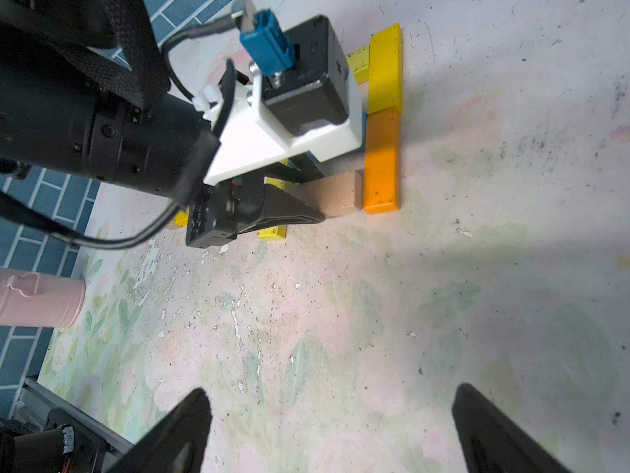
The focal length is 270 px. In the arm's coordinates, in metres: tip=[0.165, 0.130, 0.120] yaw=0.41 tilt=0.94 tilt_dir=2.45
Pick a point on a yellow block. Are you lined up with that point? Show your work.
Yellow block: at (385, 54)
Going straight down, the gripper lands at: (411, 372)
Offset right in the image ≈ 0.006 m, ignoring height (the point only appears left of the landing spot because of the viewpoint)
Offset up in the image ≈ 0.265 m
Image right, in the arm's axes = (cos(yaw), sin(yaw)) = (cos(0.41), sin(0.41)) = (0.917, 0.399)
Image up, in the arm's axes = (-sin(yaw), cos(yaw)) = (-0.399, 0.917)
Move = offset right × image right + offset up × image up = 0.006 × (0.917, 0.399) + 0.265 × (-0.399, 0.917) = (-0.100, 0.245) m
Target = tip + move = (0.165, 0.130) + (-0.100, 0.245) = (0.065, 0.375) m
Length of the move = √((-0.100)² + 0.245²) = 0.265 m
Lined up (within 0.02 m)? 0.265 ≥ 0.02, so no
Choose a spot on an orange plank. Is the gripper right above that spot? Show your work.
Orange plank: at (382, 123)
Going straight down, the gripper lands at: (411, 372)
Offset right in the image ≈ -0.002 m
Offset up in the image ≈ 0.192 m
Image right, in the arm's axes = (cos(yaw), sin(yaw)) = (cos(0.41), sin(0.41)) = (0.917, 0.399)
Image up, in the arm's axes = (-sin(yaw), cos(yaw)) = (-0.399, 0.917)
Move = offset right × image right + offset up × image up = -0.002 × (0.917, 0.399) + 0.192 × (-0.399, 0.917) = (-0.078, 0.175) m
Target = tip + move = (0.165, 0.130) + (-0.078, 0.175) = (0.087, 0.305) m
Length of the move = √((-0.078)² + 0.175²) = 0.192 m
Lined up (within 0.02 m)? 0.192 ≥ 0.02, so no
